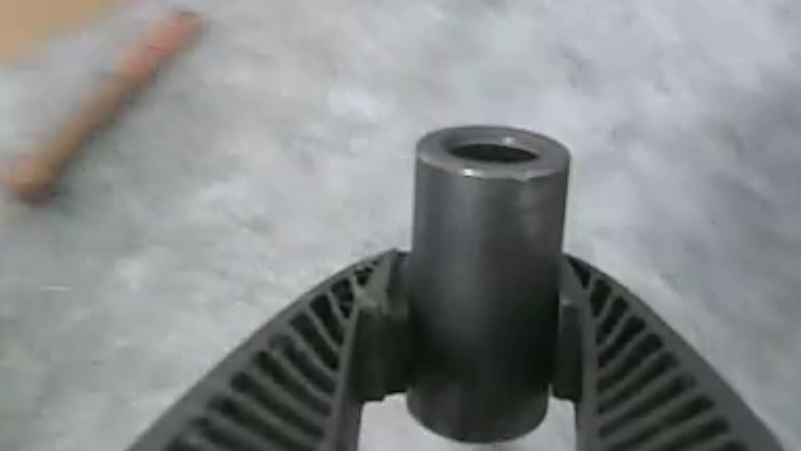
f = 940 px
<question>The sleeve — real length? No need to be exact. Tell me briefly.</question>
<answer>About 43 mm, I think.</answer>
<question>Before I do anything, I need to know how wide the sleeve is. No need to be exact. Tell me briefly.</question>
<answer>Maybe 20 mm.</answer>
